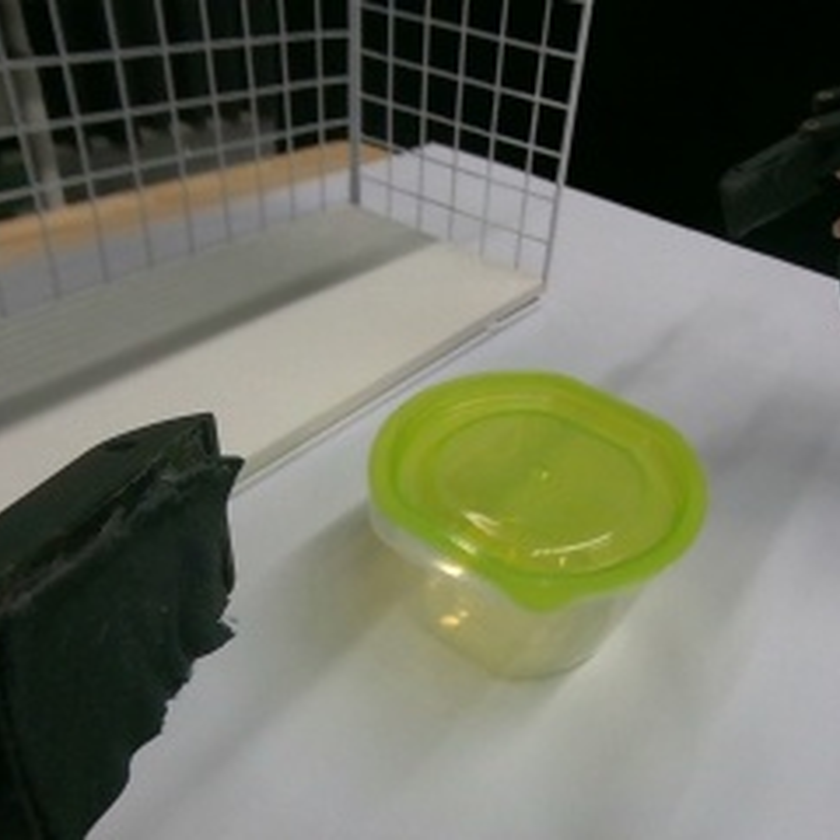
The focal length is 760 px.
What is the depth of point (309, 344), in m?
0.368
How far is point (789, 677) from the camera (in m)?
0.266
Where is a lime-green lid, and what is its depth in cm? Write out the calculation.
Position in the image: (537, 509)
Edges: (401, 408), (677, 559)
Apparent size = √((677 − 401)² + (559 − 408)²) = 315 px
Real size ≈ 10.2 cm
Distance from the camera = focal length × real size / apparent size = 760 × 10.2 / 315 = 24.6 cm
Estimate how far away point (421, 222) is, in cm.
52.9
